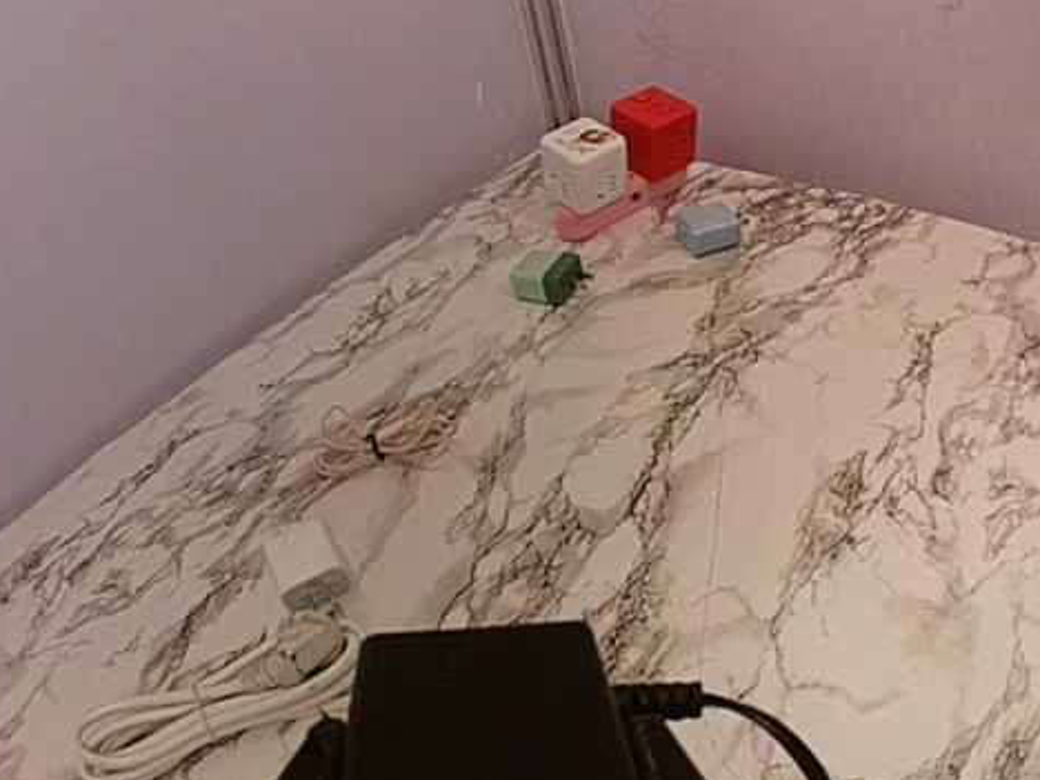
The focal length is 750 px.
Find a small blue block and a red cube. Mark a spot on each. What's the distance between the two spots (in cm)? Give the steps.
Small blue block: pixel (707, 227), depth ~ 58.1 cm
Red cube: pixel (654, 116), depth ~ 62.0 cm
Difference in the image plane ~ 11.0 cm
Depth difference = 62.0 - 58.1 = 3.9 cm
Distance = sqrt(difference in the image plane**2 + depth difference**2) = sqrt(11.0**2 + 3.9**2) = 11.7 cm
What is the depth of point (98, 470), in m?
0.556
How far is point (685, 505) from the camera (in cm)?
40.5
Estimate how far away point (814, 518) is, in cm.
37.4
